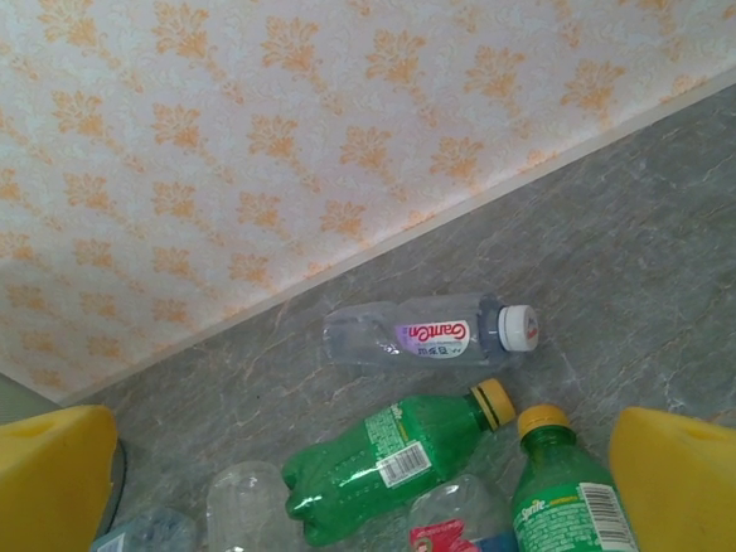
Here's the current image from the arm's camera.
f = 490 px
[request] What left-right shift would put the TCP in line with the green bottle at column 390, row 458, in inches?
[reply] right 0.7 in
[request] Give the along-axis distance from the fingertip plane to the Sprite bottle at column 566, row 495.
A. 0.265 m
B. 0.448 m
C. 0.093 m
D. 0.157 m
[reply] C
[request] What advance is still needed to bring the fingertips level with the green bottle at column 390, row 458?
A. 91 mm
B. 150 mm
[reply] B
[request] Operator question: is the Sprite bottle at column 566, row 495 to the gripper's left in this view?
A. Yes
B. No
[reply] B
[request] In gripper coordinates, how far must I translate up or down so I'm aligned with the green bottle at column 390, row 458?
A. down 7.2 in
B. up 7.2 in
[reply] A
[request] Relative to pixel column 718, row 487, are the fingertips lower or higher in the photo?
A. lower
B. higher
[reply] B
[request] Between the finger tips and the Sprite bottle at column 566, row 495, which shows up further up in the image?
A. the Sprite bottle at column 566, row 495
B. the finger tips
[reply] B
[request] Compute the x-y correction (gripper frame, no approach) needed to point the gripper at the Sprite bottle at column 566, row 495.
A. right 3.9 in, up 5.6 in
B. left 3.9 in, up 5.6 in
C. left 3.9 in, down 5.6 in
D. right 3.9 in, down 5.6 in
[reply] D
